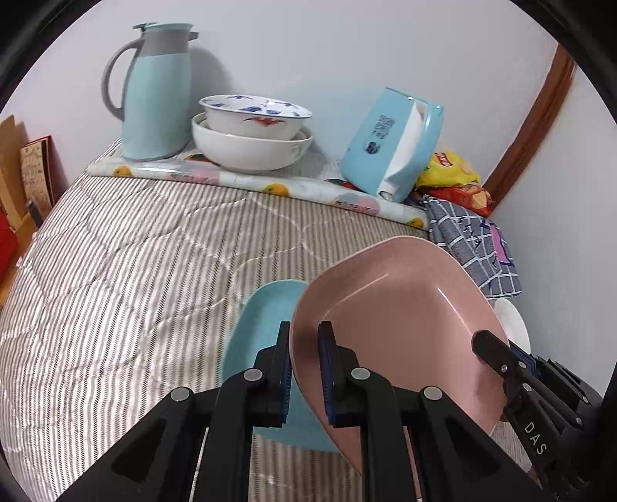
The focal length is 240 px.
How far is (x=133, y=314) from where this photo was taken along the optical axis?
180 mm

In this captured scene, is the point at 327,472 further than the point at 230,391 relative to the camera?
Yes

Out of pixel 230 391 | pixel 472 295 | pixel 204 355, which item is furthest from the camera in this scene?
pixel 204 355

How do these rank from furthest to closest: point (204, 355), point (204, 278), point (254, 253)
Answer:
point (254, 253) → point (204, 278) → point (204, 355)

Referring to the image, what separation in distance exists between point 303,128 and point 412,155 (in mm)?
189

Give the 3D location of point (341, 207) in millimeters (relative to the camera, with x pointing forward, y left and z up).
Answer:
(355, -57, 94)

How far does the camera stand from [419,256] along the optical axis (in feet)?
0.52

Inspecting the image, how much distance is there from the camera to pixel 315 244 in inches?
11.81

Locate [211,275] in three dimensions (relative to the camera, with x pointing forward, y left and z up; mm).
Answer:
(232, 95, -7)

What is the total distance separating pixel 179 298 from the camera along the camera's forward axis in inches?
8.15

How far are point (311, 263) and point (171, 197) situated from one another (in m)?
0.21

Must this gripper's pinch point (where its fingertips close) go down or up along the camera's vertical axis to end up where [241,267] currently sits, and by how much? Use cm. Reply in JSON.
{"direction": "up", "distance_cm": 3.7}

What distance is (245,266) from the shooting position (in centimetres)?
25.2

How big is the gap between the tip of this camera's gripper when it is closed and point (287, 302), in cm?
8.2

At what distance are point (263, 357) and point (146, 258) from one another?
205 millimetres

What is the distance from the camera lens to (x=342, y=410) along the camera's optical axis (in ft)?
0.22

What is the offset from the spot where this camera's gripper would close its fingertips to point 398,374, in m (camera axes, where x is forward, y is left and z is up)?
(0.003, -0.061, -0.033)

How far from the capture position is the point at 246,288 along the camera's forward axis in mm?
236

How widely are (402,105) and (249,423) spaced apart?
41.8 centimetres

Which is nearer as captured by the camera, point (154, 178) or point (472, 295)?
point (472, 295)

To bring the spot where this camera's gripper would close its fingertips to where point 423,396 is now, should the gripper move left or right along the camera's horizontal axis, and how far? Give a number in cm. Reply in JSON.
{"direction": "right", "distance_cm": 4.1}

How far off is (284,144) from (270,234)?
12.2cm

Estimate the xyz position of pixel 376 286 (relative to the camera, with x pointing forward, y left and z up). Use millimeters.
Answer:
(159, -50, -12)

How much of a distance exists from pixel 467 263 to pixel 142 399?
0.44 meters

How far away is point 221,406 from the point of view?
0.06 m

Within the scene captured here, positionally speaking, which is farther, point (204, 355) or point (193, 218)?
point (193, 218)

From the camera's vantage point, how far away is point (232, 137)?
0.25m
